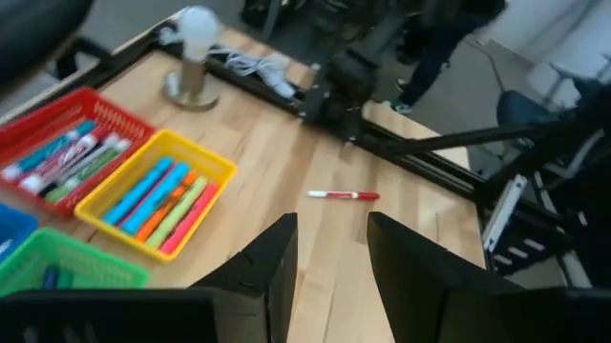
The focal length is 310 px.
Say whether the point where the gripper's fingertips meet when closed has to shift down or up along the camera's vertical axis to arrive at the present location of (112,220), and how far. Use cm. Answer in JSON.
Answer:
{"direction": "down", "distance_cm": 3.3}

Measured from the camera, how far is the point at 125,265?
11.74 inches

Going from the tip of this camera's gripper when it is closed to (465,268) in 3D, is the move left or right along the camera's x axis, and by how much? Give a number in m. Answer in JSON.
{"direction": "right", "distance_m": 0.024}

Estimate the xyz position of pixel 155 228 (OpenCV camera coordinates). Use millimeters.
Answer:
(-184, 65, 371)

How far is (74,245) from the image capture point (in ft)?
0.97

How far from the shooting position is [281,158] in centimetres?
53.7

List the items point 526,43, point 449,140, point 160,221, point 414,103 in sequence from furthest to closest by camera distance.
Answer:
point 526,43 → point 414,103 → point 449,140 → point 160,221

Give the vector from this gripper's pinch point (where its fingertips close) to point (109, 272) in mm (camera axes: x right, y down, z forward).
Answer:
(-213, 82, 205)

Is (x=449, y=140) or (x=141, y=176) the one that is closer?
(x=141, y=176)

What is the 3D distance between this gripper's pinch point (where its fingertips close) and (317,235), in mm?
364

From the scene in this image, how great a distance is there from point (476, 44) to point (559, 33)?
1.06 metres

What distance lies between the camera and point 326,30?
2639 millimetres

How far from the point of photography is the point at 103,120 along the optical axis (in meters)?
0.42

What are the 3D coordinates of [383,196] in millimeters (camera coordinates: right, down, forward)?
(139, 41, 570)

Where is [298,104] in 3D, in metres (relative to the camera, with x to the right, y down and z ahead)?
(-0.018, -0.141, 0.619)

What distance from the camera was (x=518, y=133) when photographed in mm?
522

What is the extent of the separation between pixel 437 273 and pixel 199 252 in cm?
37.1

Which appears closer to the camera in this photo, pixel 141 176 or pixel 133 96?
pixel 141 176

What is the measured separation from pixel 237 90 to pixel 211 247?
333 mm

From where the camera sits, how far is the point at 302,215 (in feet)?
1.57

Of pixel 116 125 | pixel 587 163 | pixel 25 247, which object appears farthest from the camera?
pixel 587 163

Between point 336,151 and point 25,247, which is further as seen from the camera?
point 336,151

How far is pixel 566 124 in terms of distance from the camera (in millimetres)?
494

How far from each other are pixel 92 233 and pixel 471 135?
0.60m

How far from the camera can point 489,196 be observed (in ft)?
2.09

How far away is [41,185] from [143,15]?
225.1cm

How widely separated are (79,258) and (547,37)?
566.0 cm
